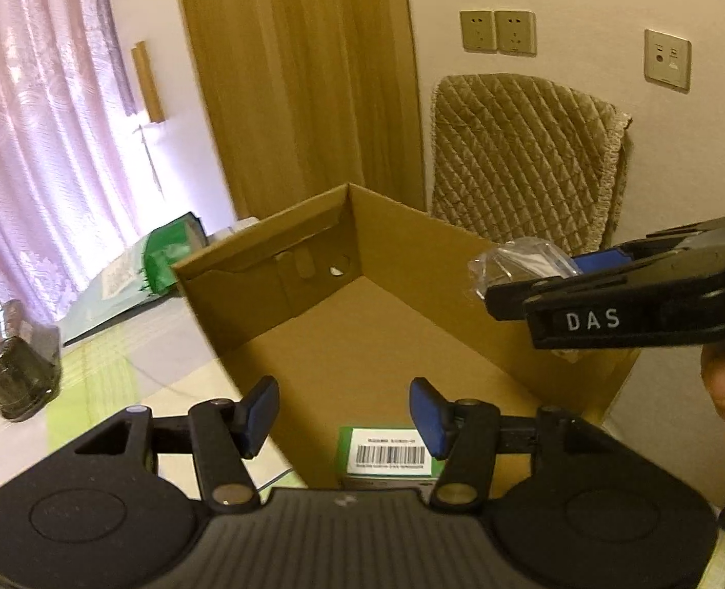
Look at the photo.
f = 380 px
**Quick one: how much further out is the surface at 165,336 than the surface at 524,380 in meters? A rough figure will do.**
0.12 metres

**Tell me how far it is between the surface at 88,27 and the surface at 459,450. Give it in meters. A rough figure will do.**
1.46 metres

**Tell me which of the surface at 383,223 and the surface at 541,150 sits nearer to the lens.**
The surface at 383,223

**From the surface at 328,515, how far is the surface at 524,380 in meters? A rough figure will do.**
0.31 metres

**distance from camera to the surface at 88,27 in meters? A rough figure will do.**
0.77 metres

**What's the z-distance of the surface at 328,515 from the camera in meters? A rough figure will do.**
0.06 metres

